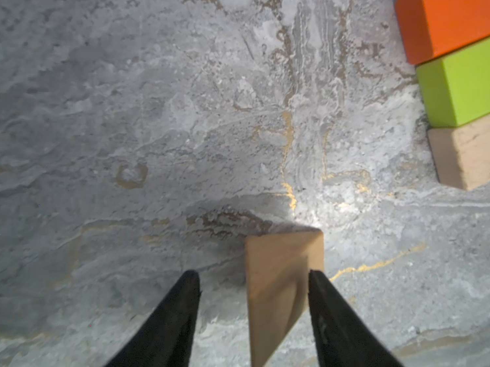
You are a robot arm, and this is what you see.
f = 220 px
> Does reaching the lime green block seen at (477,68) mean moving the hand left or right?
right
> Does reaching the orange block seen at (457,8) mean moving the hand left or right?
right
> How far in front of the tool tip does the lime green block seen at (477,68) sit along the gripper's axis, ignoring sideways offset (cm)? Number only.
4.3
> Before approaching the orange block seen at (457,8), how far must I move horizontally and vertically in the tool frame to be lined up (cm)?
8.8 right, then 10.0 up
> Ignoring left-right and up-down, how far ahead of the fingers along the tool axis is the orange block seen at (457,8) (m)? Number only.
0.051
